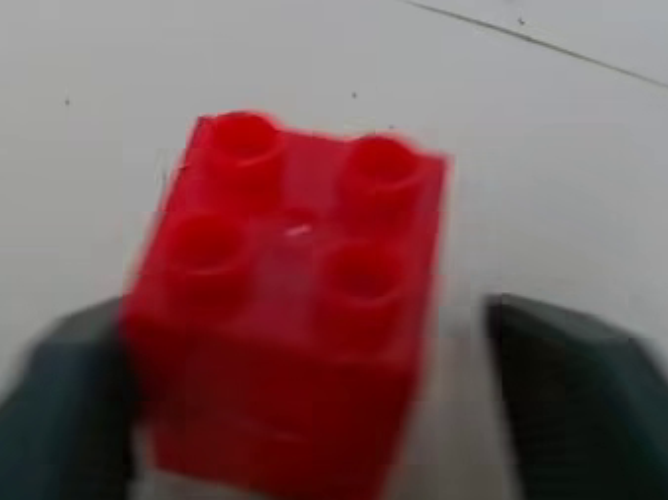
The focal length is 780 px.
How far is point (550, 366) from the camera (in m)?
0.086
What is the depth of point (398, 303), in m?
0.080
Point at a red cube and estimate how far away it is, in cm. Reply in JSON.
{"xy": [277, 307], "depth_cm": 8.2}
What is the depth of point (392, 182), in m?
0.091
